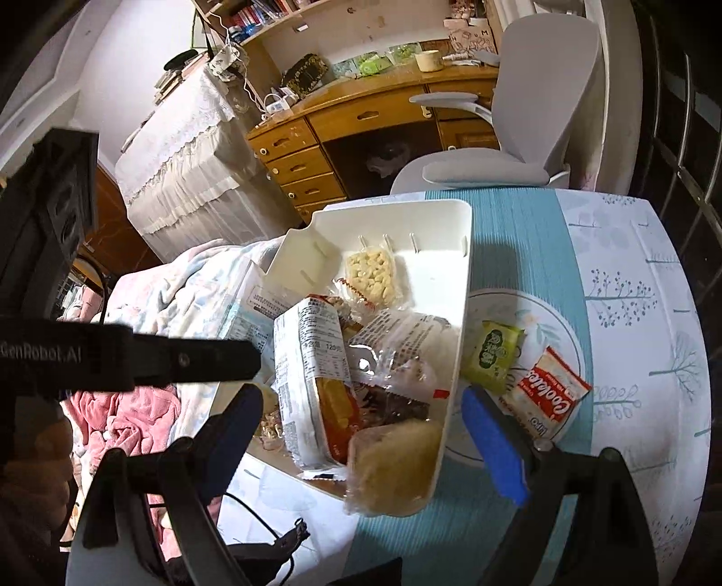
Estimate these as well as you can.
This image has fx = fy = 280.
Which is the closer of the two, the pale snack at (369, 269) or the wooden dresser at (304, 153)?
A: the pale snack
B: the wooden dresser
A: the pale snack
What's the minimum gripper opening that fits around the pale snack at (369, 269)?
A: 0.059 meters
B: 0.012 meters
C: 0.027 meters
A: 0.059 meters
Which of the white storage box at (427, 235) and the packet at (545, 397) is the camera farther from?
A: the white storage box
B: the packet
A: the white storage box
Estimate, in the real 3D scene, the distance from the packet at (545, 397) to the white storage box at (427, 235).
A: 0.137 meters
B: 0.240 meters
B: 0.240 meters
